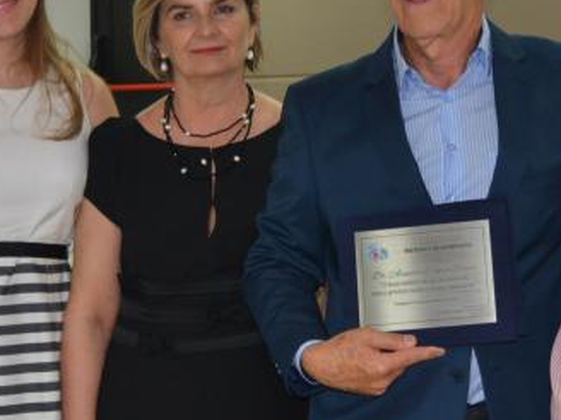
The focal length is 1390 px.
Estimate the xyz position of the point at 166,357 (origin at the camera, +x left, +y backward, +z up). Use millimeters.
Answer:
(174, -2144, -228)

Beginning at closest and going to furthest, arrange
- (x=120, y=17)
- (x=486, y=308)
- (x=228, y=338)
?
1. (x=486, y=308)
2. (x=228, y=338)
3. (x=120, y=17)

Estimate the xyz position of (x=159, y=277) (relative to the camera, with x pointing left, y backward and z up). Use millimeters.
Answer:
(185, -2145, -104)

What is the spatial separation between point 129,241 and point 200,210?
0.13m

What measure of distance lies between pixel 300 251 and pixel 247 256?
15 centimetres

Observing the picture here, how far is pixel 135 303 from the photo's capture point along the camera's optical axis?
2.18 metres

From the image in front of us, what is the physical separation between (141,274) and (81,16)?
5330 mm

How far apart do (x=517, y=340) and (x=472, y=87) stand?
14.2 inches

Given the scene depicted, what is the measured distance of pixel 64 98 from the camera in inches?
92.7

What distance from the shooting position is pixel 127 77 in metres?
7.15

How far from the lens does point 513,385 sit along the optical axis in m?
1.78

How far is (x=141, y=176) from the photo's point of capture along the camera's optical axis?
7.16 ft

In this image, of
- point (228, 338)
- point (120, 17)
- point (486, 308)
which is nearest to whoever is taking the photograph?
point (486, 308)

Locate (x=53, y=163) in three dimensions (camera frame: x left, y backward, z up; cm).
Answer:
(37, -227, 8)

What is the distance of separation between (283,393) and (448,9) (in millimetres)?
675

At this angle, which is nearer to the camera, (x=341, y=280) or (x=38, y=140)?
(x=341, y=280)

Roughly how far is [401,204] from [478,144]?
0.45ft

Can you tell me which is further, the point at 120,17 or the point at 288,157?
the point at 120,17

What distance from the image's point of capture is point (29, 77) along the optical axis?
2361 millimetres

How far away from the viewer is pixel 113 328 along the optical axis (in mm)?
2234

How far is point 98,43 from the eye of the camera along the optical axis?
7265 mm

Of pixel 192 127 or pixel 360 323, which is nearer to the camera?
pixel 360 323

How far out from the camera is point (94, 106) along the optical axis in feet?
7.89
